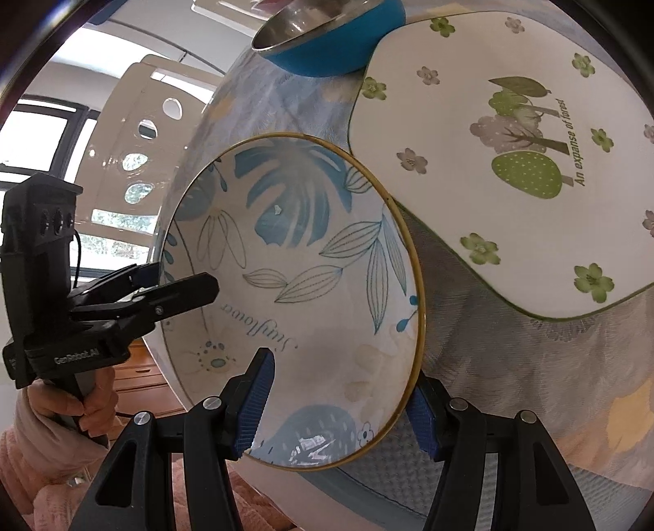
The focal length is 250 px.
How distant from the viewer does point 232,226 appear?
0.160 m

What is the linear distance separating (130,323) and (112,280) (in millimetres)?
57

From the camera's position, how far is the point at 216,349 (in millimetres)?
172

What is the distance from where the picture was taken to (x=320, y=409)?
0.421 ft

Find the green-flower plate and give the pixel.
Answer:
(511, 143)

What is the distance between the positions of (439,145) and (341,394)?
0.146 meters

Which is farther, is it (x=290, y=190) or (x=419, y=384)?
(x=290, y=190)

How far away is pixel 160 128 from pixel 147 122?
0.098 ft

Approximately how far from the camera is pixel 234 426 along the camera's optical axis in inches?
2.69

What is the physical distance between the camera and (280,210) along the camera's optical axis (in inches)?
5.67

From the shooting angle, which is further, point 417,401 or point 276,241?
point 276,241

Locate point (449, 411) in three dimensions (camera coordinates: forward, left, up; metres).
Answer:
(0.069, -0.040, -0.042)

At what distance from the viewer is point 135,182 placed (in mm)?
306

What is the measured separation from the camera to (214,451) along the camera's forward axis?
0.054 meters

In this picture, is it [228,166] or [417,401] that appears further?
[228,166]

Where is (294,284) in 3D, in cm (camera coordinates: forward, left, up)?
(15.2, 2.0, 0.1)

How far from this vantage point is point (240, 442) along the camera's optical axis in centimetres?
6.7
